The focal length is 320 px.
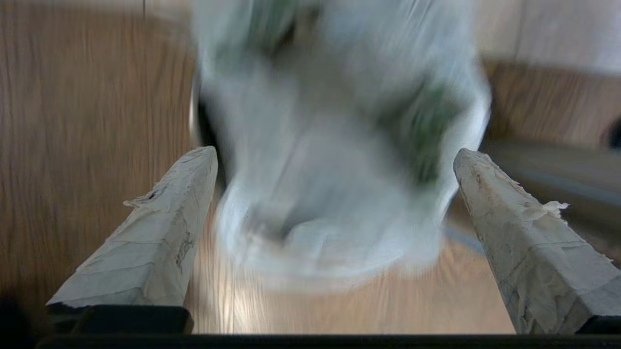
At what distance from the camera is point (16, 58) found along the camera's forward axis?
402 mm

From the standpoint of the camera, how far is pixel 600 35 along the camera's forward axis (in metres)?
0.574

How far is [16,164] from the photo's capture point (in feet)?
1.392

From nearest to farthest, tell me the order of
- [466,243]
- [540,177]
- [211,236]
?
[540,177] → [211,236] → [466,243]

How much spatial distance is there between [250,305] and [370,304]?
0.739 feet

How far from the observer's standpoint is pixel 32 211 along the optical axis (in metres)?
0.439

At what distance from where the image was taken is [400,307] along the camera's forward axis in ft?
1.993

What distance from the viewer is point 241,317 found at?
0.548 metres

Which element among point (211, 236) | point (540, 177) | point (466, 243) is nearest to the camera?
point (540, 177)

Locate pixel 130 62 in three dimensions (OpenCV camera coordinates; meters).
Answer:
(-0.247, -0.154, 0.429)

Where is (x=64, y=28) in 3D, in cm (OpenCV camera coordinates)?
(-32.0, -19.1, 40.6)

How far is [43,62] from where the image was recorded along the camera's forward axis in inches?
16.08

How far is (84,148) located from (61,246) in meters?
0.151

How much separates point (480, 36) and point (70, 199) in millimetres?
690

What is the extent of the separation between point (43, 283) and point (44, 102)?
0.267 m

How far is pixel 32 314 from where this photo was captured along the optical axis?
0.469 m

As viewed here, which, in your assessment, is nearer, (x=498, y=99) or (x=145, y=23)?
(x=145, y=23)

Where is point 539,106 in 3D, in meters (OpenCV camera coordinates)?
(0.429, -0.128, 0.580)

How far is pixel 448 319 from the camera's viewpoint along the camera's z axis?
2.091 feet

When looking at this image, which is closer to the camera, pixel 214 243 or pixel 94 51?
pixel 94 51

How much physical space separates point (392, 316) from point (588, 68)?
598 millimetres

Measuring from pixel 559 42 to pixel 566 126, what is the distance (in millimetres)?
158

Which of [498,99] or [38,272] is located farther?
[498,99]
